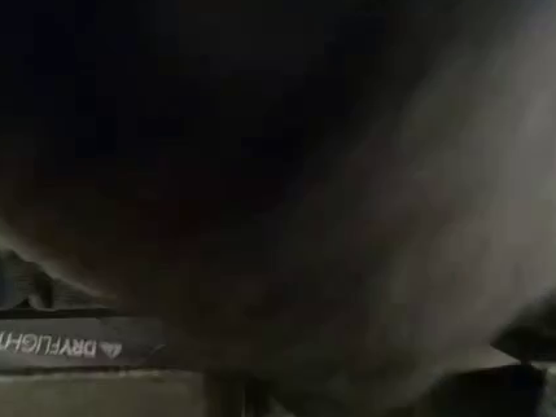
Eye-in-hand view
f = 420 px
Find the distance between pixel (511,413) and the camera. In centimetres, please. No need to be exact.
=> 4 cm
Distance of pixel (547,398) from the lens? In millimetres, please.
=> 36 mm
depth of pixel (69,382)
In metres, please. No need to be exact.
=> 0.03 m
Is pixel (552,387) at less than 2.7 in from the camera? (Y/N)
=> Y
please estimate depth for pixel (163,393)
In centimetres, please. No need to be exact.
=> 4 cm
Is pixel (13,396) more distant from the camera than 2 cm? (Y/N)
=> Y
